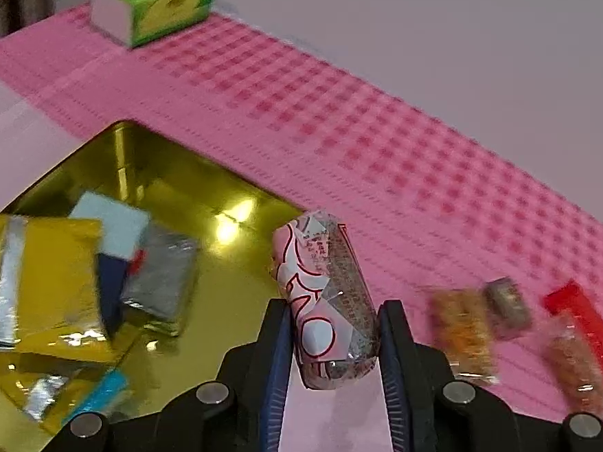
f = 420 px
1. How much jaw opening does the pink-and-white wrapped snack roll require? Reply in plain English.
About 2.3 cm across.
2. depth from camera for the gold-lined tin
Reply in plain English.
About 28.9 cm from the camera.
3. What's the z-distance of the red packet from the camera? Reply in plain English.
It's 31.5 cm away.
4. Estimate the distance from the camera to the green tissue box. Reply in plain English.
About 40.8 cm.
5. how far is it the pink-and-white wrapped snack roll at (327, 308) to the green tissue box at (155, 2)
Reply in plain English.
Just about 43.9 cm.
6. What distance separates the pink-and-white wrapped snack roll from the camera? Reply in plain English.
I'd estimate 11.5 cm.
